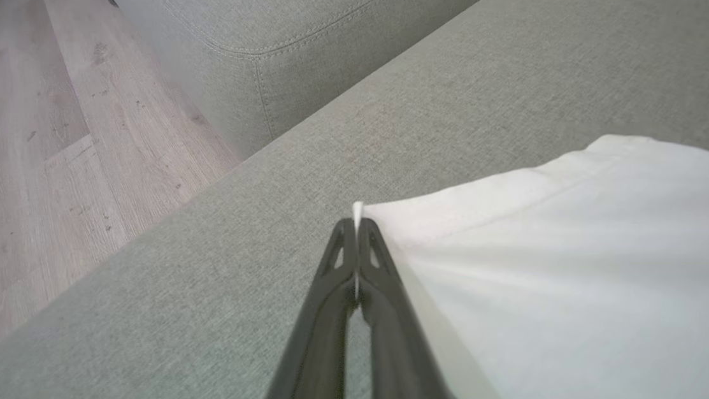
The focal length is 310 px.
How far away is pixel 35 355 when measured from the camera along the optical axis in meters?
0.15

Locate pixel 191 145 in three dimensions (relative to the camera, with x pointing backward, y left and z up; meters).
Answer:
(-0.715, 0.376, 0.126)

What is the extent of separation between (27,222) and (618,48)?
3.339ft

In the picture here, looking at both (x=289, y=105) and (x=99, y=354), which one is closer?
(x=99, y=354)

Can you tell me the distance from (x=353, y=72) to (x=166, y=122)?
63.0 centimetres

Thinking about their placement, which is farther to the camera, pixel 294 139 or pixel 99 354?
pixel 294 139

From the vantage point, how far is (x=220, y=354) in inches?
4.93

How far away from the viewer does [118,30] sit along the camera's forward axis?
103.1cm

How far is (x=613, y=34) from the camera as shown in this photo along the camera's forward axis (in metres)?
0.19

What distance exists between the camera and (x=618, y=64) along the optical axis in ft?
0.57

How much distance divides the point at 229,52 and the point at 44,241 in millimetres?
659

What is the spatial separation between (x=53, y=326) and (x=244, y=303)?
0.11 metres

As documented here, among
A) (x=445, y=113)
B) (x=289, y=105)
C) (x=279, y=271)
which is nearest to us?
(x=279, y=271)

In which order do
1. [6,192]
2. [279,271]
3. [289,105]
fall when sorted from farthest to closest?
[6,192]
[289,105]
[279,271]

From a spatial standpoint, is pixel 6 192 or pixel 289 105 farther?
pixel 6 192

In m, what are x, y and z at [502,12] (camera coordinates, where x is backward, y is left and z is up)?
(-0.233, -0.112, 0.142)

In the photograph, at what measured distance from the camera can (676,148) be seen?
0.14 metres

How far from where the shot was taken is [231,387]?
0.386 ft

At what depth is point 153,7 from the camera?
0.41 m

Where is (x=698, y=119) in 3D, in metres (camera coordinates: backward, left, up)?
(-0.144, -0.168, 0.039)

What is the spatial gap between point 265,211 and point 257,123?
205mm

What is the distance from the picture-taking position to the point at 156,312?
143mm
